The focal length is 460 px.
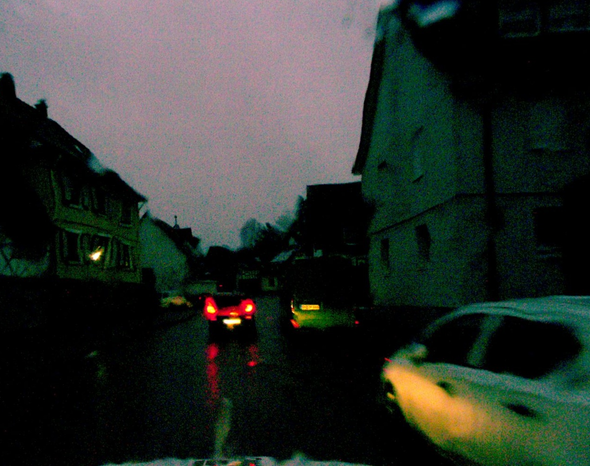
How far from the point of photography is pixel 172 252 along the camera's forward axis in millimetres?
45769

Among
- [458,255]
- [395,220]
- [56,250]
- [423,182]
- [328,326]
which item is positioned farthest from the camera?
[56,250]

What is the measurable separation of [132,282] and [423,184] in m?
19.7

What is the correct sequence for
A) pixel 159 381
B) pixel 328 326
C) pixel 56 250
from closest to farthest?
pixel 159 381, pixel 328 326, pixel 56 250

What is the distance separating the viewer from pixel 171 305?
32.5 metres

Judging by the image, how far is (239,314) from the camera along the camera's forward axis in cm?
1452

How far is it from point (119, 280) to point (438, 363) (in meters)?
24.6

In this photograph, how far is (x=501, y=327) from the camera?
3.32 meters

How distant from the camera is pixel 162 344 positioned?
12.2 metres

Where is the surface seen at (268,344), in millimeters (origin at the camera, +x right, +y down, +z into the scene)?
(-767, 3028, 12349)

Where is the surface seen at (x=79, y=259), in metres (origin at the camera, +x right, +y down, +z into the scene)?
(-10.78, 1.24, 21.28)

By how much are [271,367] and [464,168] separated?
6790mm

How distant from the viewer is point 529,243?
39.0 feet

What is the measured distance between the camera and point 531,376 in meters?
2.75

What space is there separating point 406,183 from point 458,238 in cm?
373

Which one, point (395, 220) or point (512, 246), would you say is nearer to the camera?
point (512, 246)

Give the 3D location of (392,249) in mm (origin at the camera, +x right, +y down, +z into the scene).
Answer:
(3230, 628, 16604)

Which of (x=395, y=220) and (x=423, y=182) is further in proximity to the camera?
(x=395, y=220)

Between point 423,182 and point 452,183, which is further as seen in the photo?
point 423,182

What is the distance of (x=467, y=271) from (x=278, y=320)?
4937mm

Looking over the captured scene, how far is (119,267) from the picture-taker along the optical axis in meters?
25.8

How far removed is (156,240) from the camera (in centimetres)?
4586

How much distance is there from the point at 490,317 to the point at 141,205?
1107 inches
